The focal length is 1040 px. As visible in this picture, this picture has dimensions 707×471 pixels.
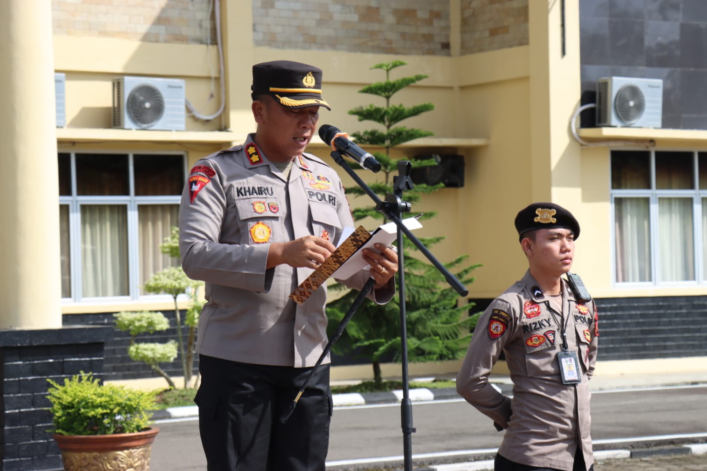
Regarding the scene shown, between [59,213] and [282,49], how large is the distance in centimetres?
382

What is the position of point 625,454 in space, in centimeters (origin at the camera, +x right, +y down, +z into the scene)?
(227, 182, 867)

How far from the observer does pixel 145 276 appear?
1401 centimetres

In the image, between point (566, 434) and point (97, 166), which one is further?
point (97, 166)

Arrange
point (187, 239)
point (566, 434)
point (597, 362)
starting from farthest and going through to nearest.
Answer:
point (597, 362)
point (566, 434)
point (187, 239)

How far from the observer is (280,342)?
12.3ft

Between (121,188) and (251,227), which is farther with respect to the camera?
(121,188)

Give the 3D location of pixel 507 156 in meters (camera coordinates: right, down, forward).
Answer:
(2.27, -1.17, 15.36)

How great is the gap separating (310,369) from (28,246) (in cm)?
432

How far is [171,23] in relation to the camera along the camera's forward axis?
1404 centimetres

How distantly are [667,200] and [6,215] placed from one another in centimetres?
1124

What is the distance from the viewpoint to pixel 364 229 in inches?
136

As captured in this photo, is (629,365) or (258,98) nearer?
(258,98)

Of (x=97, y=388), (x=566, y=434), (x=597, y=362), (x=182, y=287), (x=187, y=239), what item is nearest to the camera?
(x=187, y=239)

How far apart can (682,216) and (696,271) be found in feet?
2.87

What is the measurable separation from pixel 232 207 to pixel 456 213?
12368mm

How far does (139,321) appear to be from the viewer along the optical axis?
12.2 meters

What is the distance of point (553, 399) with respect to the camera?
14.4ft

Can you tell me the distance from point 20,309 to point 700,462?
18.0 ft

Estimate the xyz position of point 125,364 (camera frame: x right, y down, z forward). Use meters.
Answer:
(-2.93, 1.66, 13.40)

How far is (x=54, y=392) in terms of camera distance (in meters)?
6.89

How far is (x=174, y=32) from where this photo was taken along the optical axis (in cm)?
1406

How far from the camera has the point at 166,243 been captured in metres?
12.8
